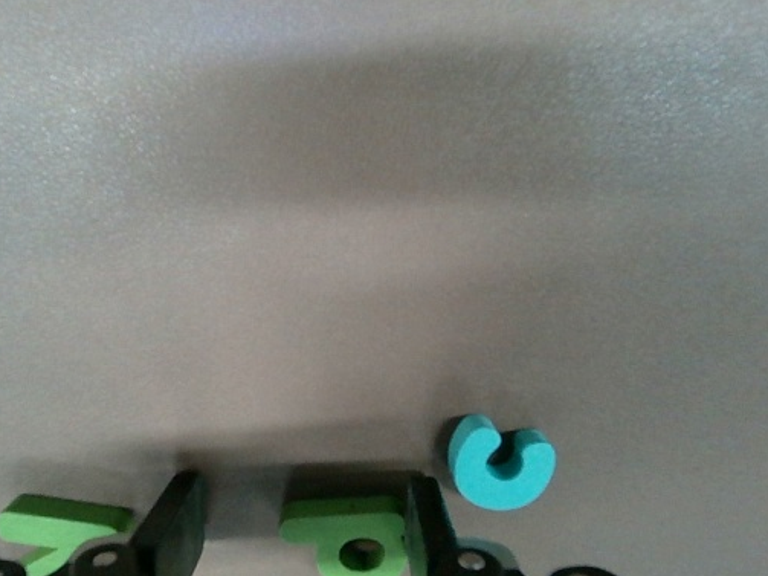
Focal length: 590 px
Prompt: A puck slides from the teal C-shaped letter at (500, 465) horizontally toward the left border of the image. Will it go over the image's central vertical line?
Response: yes

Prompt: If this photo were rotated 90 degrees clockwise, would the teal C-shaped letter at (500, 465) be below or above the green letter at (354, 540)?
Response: below

